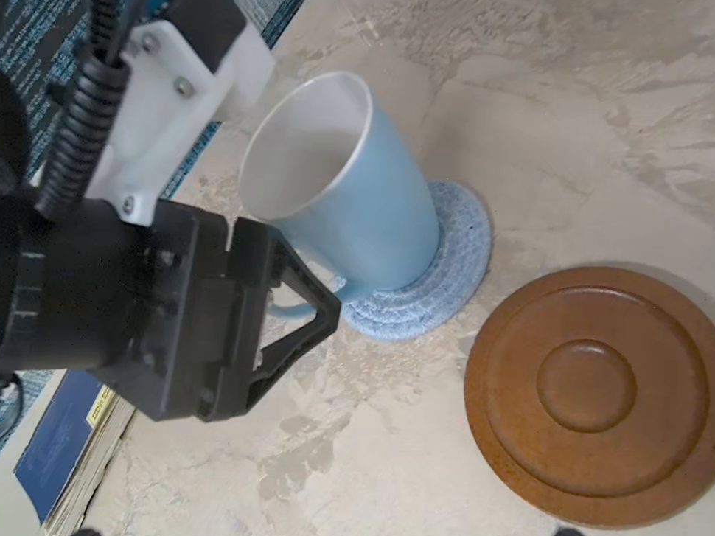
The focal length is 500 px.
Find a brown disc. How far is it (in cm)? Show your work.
Location: (601, 370)
Endpoints: (602, 267), (602, 527)
Size in pixels = 527 − 267 = 260 px
True size ≈ 10.8 cm
Distance from the camera = focal length × true size ÷ size in pixels = 500 × 10.8 ÷ 260 = 20.8 cm
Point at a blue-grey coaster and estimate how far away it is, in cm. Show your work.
Location: (395, 315)
Endpoints: (380, 339), (479, 199)
Size in pixels = √((479 − 380)² + (339 − 199)²) = 171 px
True size ≈ 9.9 cm
Distance from the camera = focal length × true size ÷ size in pixels = 500 × 9.9 ÷ 171 = 28.9 cm
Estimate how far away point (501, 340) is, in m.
0.254
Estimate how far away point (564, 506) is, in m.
0.209
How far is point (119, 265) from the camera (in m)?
0.161
